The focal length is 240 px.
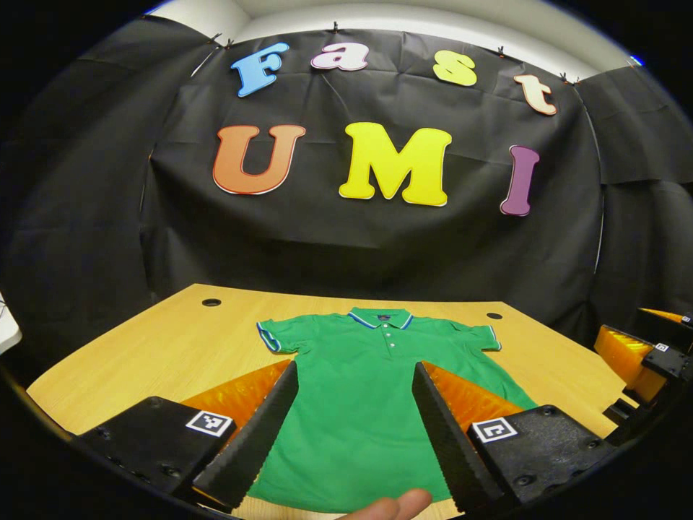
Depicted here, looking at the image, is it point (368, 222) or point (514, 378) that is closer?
point (514, 378)

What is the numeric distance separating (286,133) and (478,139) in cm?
66.4

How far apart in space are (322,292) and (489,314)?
1.727 ft

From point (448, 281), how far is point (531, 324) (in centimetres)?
32.6

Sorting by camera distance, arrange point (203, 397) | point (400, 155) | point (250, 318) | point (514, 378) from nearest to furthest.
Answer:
point (203, 397) < point (514, 378) < point (250, 318) < point (400, 155)

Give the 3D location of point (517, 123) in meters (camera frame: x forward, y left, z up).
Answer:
(0.580, -0.665, 0.644)

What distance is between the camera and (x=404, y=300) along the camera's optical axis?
2.415ft

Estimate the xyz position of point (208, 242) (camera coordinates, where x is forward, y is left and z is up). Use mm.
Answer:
(696, 480, 70)

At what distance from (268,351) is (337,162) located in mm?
620

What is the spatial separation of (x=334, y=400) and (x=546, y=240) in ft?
2.798

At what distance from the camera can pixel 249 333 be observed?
1.449 ft

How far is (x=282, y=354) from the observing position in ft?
1.244

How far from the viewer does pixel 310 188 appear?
2.212ft

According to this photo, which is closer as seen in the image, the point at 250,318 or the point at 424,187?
the point at 250,318

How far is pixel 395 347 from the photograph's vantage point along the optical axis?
40.6cm

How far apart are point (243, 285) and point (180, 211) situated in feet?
1.289

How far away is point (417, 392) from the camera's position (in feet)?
0.406

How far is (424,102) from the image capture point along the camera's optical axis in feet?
1.926

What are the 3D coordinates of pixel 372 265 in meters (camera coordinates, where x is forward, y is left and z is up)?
(0.708, -0.081, -0.019)

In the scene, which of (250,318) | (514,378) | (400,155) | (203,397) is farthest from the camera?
(400,155)

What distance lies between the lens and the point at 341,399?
0.885 ft

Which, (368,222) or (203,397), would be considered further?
(368,222)

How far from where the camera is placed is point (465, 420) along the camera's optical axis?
2.76 inches
